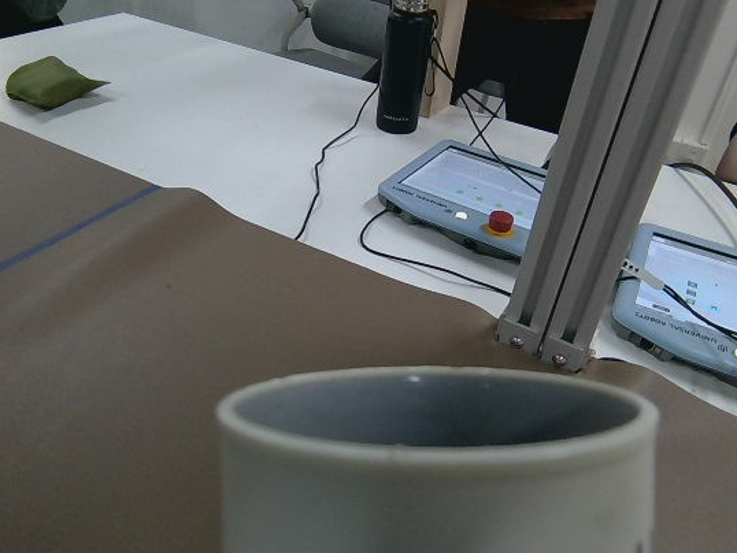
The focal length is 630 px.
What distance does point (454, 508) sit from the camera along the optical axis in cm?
9.2

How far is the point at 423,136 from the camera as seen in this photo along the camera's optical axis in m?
1.052

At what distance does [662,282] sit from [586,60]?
0.420 metres

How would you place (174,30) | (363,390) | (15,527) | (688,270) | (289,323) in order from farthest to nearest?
(174,30)
(688,270)
(289,323)
(15,527)
(363,390)

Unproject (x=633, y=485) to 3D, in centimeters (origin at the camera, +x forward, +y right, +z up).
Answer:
(11.4, 4.8, -3.8)

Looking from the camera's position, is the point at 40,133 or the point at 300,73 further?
the point at 300,73

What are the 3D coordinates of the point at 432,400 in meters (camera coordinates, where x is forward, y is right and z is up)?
(0.171, 0.017, -0.034)

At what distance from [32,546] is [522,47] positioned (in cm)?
130.8

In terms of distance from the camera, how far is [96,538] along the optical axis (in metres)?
0.327

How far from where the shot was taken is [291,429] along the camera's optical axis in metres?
0.153

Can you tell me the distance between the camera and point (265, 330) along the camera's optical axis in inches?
18.53

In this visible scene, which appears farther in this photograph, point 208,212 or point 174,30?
point 174,30

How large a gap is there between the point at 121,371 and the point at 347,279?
7.55 inches

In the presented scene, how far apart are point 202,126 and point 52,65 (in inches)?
10.93

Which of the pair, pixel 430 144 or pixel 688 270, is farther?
pixel 430 144

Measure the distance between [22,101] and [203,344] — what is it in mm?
776

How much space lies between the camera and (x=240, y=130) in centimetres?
100.5

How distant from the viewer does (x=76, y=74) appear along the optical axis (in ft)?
3.394

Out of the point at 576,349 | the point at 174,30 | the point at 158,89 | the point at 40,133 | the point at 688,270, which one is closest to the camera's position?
the point at 576,349

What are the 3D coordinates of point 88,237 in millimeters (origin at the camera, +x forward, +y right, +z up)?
(547, -241, 34)

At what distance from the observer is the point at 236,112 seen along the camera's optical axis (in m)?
1.060

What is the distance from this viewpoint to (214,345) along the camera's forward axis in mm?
452
